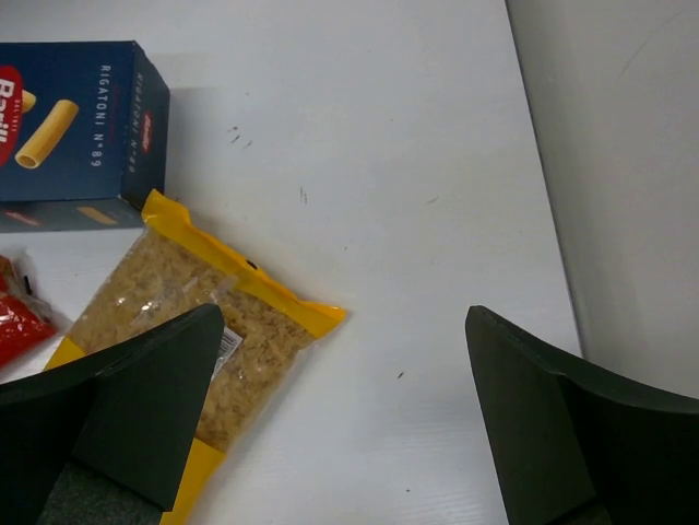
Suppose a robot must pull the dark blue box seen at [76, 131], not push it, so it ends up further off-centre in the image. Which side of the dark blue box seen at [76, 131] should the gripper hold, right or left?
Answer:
left
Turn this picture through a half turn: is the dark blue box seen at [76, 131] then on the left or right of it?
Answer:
right
